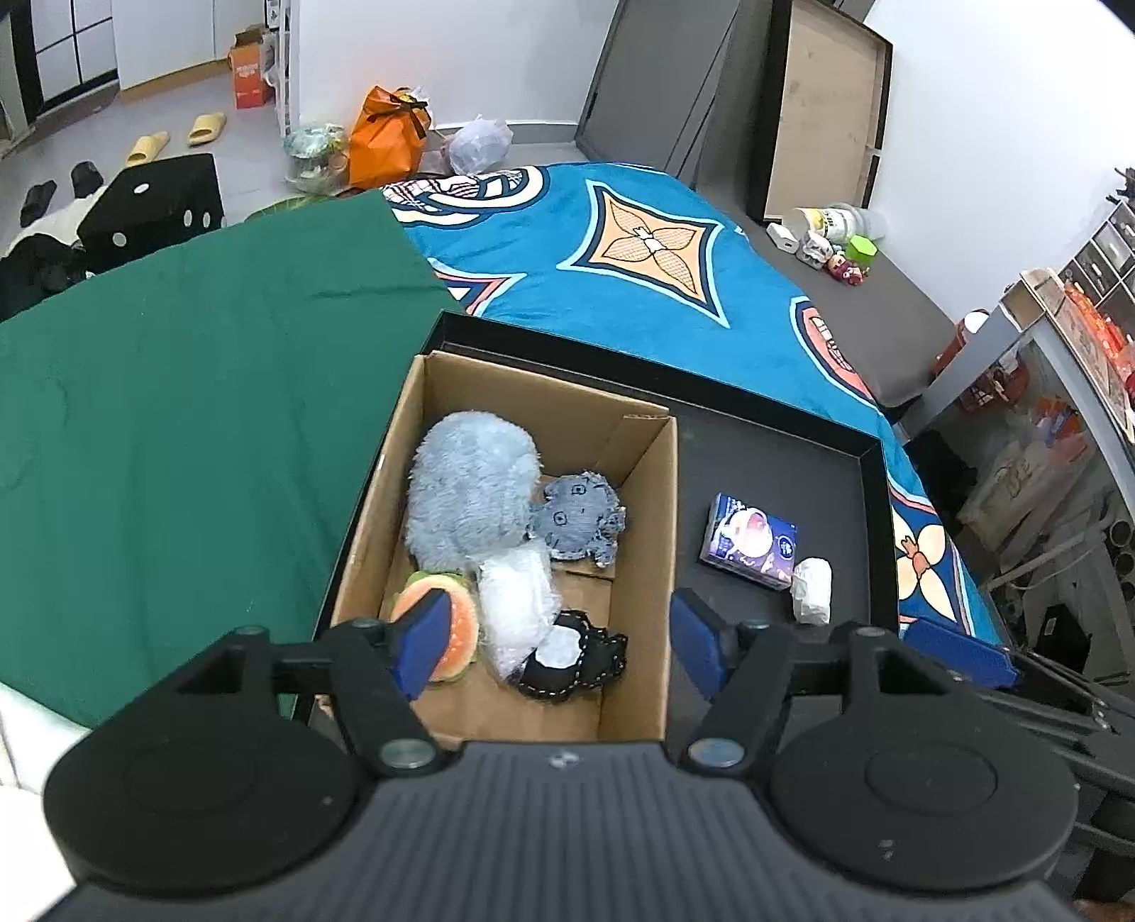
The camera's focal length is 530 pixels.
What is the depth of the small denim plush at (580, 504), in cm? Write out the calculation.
Physical size ≈ 6.2 cm
Edge pixels: (573, 562), (585, 472)
Size in pixels = sqrt((585 - 573)^2 + (562 - 472)^2) = 91 px
Distance = focal length * physical size / size in pixels = 530 * 6.2 / 91 = 36.1 cm
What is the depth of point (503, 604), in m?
0.280
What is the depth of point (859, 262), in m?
0.724
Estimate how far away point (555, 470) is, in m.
0.366
